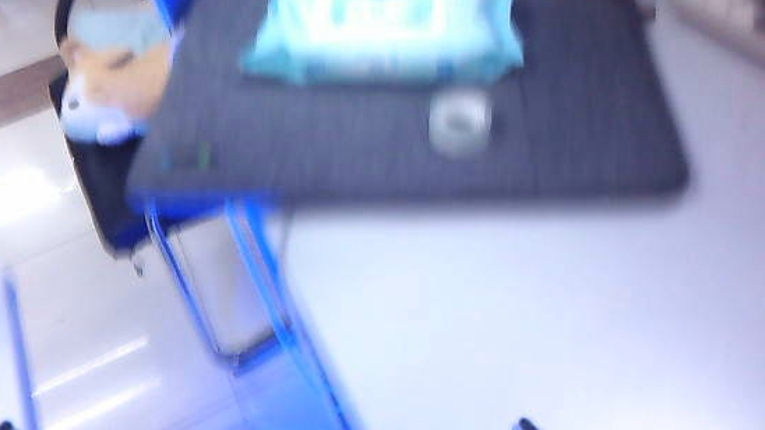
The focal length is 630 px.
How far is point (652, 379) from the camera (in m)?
0.360
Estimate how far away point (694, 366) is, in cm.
36.1
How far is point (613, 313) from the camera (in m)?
0.392
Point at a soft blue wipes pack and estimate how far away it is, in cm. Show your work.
Position in the image: (344, 24)
Opposite edges: (263, 23), (511, 23)
Size in the image = 511 - 263 = 248 px
Actual size: about 21.6 cm
Distance from the camera = focal length * actual size / size in the image = 630 * 21.6 / 248 = 54.9 cm
